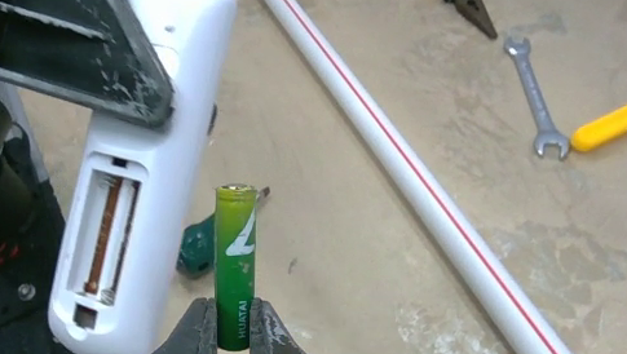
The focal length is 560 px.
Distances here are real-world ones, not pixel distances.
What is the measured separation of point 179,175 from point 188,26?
5.0cm

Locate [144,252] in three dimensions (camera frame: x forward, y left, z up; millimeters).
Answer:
(185, 58, -26)

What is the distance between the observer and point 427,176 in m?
0.409

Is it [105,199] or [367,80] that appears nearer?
[105,199]

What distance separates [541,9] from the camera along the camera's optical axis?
0.544 metres

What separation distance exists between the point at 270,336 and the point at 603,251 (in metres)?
0.340

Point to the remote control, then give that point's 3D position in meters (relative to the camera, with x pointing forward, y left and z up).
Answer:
(144, 156), at (0.185, 0.058, 0.007)

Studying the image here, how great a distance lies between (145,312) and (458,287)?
0.246 meters

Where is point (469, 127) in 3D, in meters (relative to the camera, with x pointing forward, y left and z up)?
(0.467, -0.121, 0.038)

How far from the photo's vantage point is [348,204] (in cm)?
43.1

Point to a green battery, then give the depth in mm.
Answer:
(235, 253), 137 mm

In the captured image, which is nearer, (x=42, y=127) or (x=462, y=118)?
(x=462, y=118)

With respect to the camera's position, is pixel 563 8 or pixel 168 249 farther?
pixel 563 8

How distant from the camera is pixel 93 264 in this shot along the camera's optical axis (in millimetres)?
193

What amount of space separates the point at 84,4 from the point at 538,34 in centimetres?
43.6

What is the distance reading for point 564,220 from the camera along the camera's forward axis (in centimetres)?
40.4

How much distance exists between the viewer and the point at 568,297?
0.368 m

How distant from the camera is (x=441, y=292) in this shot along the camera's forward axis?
37.9 cm

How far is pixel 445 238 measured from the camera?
0.384 m
